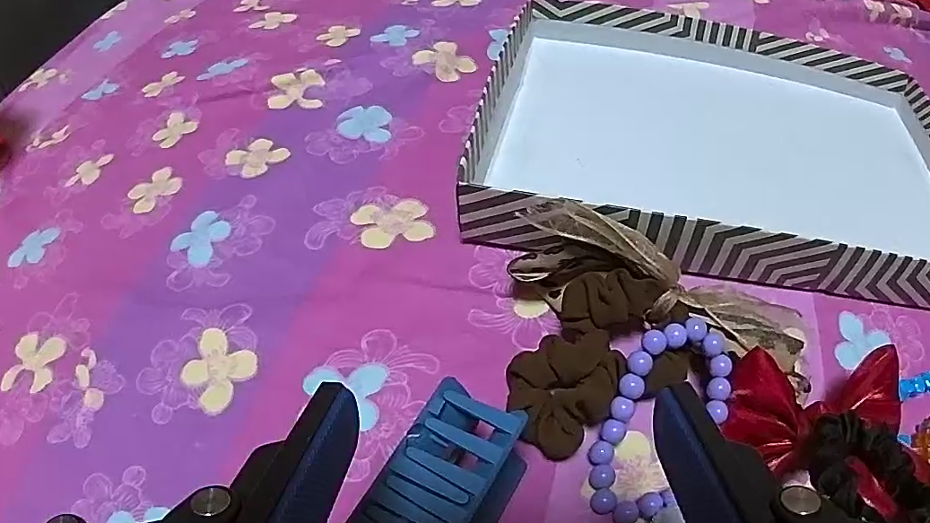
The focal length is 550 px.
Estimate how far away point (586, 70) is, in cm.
38.0
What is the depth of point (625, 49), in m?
0.402
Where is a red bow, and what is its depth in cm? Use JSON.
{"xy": [766, 416], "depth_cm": 18.7}
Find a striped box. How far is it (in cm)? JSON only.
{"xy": [707, 247], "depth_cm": 24.0}
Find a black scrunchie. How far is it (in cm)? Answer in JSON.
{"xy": [841, 437], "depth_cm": 16.2}
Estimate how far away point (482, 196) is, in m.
0.243
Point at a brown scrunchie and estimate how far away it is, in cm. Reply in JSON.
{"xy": [561, 384], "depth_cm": 20.3}
